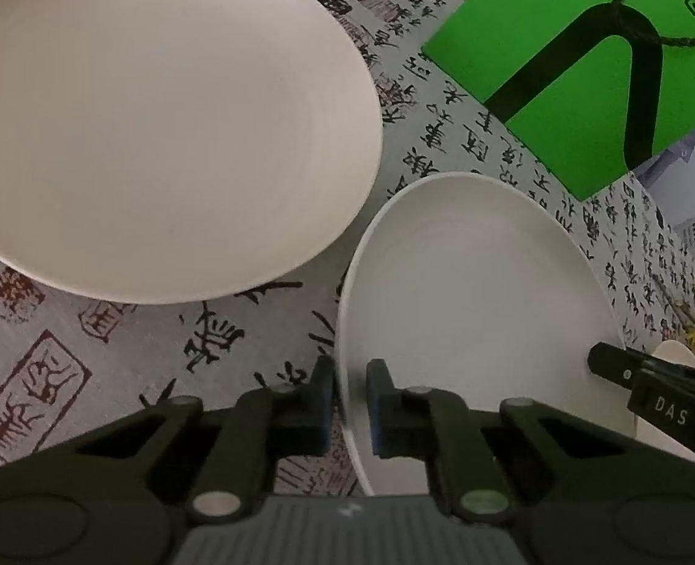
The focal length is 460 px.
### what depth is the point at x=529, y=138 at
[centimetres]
Approximately 31.8 cm

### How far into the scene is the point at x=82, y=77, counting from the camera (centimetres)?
Approximately 17.0 cm

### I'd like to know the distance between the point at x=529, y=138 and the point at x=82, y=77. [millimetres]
Approximately 301 mm

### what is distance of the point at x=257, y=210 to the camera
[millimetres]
Approximately 193 mm

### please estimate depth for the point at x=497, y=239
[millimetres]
Approximately 240 mm

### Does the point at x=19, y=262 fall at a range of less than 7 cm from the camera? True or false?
False

